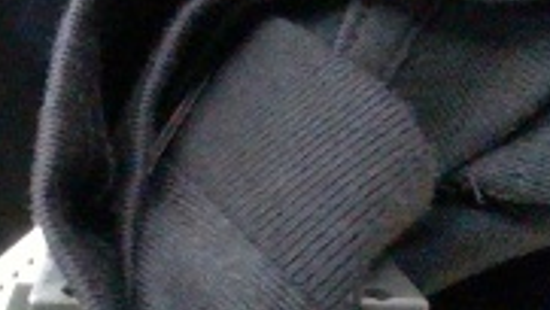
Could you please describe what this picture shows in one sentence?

The picture is a blurry close-up of bunched, dark grey fabric, which looks like part of a garment, with some pale, hard-looking pieces partly visible beneath it.

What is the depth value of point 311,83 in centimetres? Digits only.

8.6

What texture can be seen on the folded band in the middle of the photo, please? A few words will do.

Parallel ribbed lines

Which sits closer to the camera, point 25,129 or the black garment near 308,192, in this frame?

black garment near 308,192

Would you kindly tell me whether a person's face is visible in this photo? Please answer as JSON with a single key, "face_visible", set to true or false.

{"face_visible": false}

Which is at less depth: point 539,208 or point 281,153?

point 281,153

